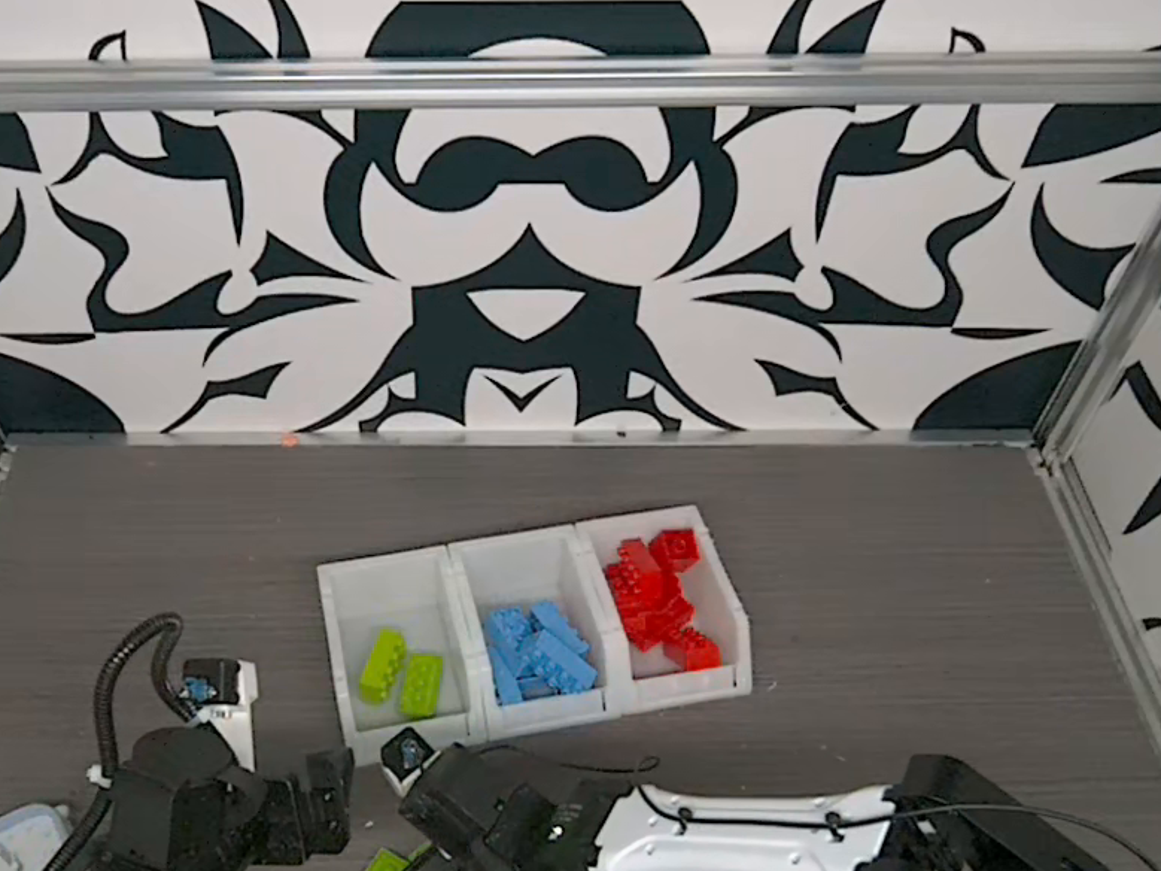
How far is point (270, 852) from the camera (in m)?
0.767
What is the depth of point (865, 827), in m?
0.531
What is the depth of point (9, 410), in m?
1.262
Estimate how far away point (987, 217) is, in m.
1.086
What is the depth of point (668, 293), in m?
1.143
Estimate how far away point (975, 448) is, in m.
1.279
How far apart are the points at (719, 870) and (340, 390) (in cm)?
79.1
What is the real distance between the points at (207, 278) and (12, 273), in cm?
19.1
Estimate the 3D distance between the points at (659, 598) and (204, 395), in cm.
55.1
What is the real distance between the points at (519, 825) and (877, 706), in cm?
47.6
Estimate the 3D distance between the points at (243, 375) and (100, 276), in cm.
17.5
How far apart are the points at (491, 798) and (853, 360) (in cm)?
74.1
